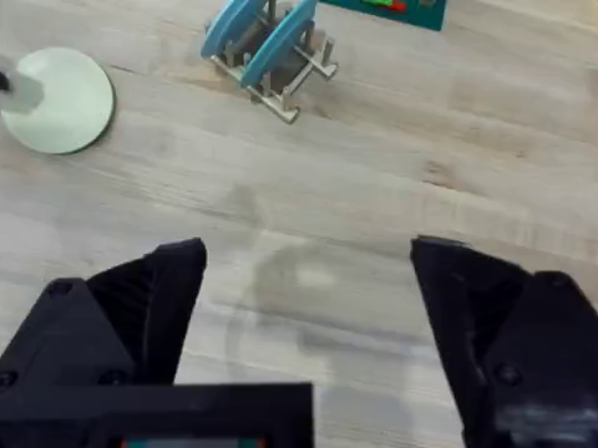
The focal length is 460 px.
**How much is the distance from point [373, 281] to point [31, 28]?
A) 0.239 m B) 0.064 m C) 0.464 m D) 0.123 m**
C

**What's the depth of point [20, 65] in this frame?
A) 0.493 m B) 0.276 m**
A

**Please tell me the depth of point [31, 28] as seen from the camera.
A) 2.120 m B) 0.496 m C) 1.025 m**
B

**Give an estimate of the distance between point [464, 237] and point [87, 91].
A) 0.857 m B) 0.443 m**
B

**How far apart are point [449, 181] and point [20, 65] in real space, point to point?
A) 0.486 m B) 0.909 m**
A

